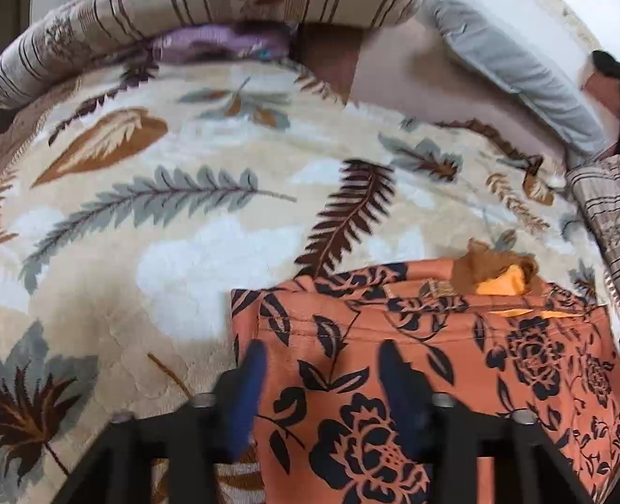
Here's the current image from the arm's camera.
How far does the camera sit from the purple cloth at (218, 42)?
About 12.1 in
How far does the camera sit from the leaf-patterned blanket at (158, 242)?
About 7.4 in
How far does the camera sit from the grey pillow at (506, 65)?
About 13.2 in
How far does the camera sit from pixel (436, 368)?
About 6.1 in
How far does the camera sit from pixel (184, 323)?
About 6.2 in
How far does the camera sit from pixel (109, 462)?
About 1.8 in
